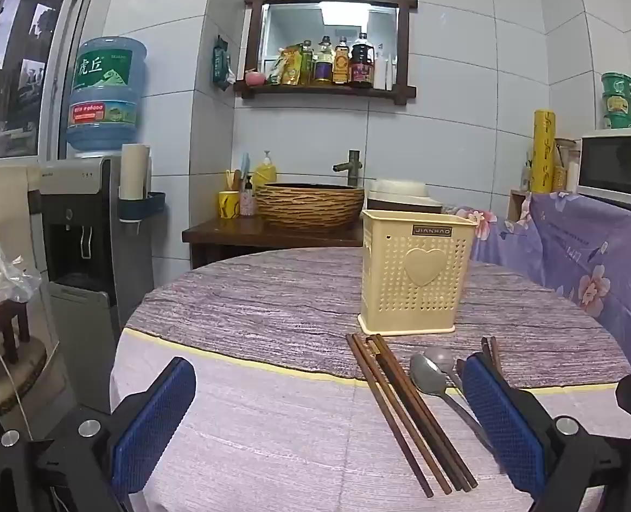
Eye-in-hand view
1. How far does the camera sit from the surface at x=263, y=33 (centimetres)?
126.1
2. From where this photo was taken, how far away is the cream utensil holder located at x=414, y=272 (centimetres)?
39.7
3. Quick one: depth of the surface at x=331, y=154 (centimetres)?
137.6
4. Depth of the surface at x=209, y=245 from the viewer (centimetres)?
107.4
5. Of the two, the surface at x=308, y=303 and the surface at x=552, y=33, which one is farther back?
surface at x=552, y=33
6. I need the actual distance from the cream utensil holder located at x=414, y=272 to the surface at x=470, y=9, not the on-screen one. Give it in centimetres.
151.1
7. What distance separates the surface at x=406, y=355 from the camera (centimetres)?
37.1
8. How far are the surface at x=308, y=303 and the surface at x=263, y=33 from each other (centimetres)?
134.8
